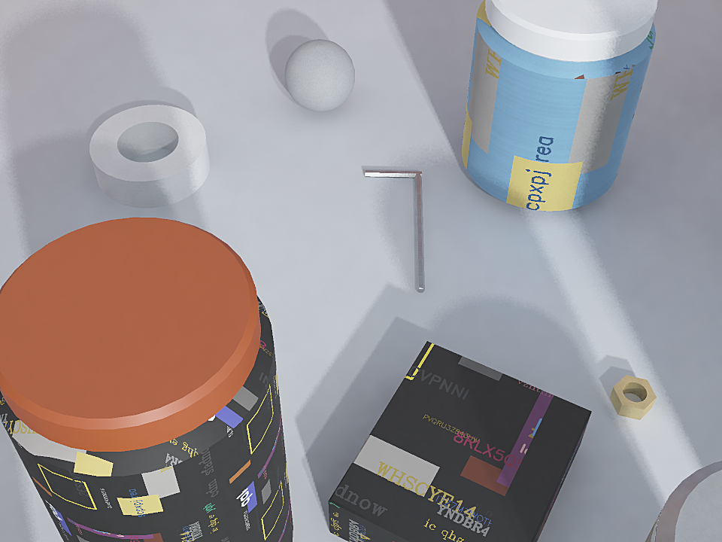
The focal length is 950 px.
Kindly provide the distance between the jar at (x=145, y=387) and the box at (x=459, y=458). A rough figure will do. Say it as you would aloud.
One hundred fifty-nine millimetres
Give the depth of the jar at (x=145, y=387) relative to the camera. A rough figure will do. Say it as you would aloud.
Two hundred forty-eight millimetres
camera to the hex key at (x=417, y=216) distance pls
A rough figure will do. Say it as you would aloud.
Four hundred eighty-eight millimetres
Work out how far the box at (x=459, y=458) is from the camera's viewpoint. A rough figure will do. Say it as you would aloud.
Three hundred sixty-nine millimetres
